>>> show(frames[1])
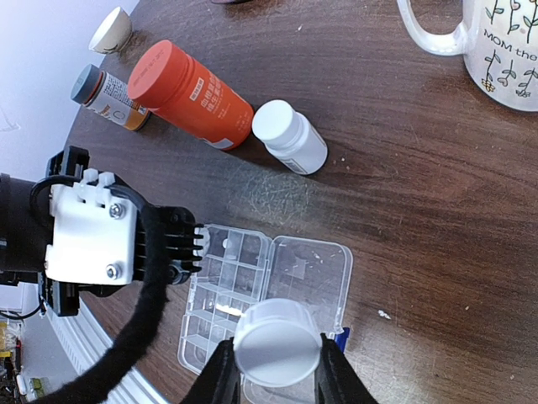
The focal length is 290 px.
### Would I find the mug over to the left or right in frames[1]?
right

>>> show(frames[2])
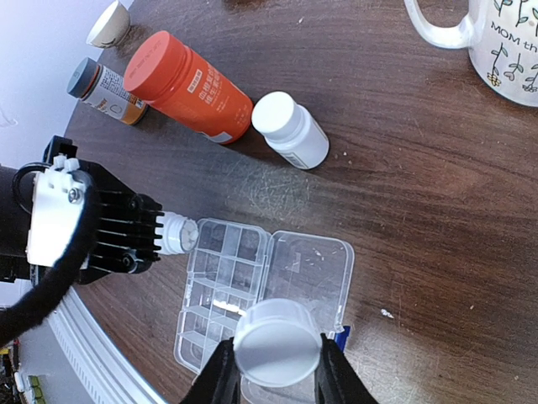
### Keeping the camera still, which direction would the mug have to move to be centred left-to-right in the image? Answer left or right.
left

